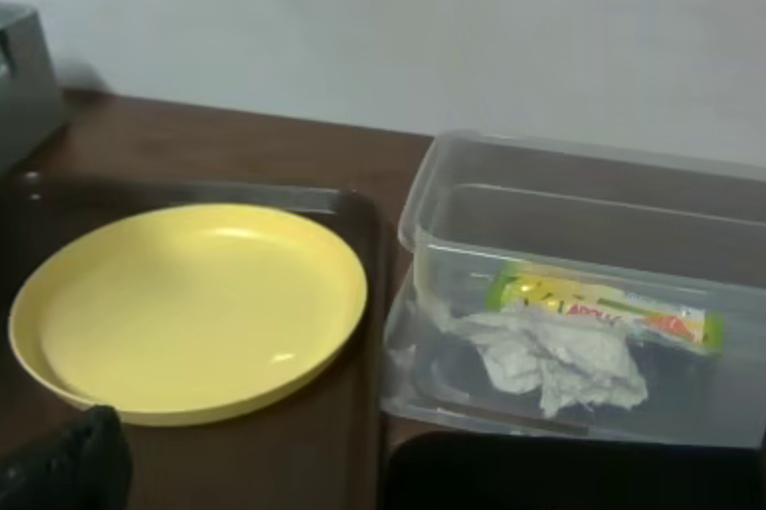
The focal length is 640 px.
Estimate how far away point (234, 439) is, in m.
0.30
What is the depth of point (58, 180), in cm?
47.8
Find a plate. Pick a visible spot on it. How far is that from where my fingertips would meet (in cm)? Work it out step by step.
Where the fingertips would meet: pixel (430, 462), depth ≈ 9.5 cm
Plate: pixel (191, 309), depth ≈ 36.9 cm
Ahead = object depth - fingertip depth = 36.9 - 9.5 = 27.4 cm
Right of the fingertips ≈ -13.8 cm
Down from the fingertips ≈ 1.3 cm
Straight-line distance = sqrt(ahead^2 + right^2 + down^2) = sqrt(27.4^2 + (-13.8)^2 + 1.3^2) = 30.7 cm
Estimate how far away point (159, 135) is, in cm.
57.6
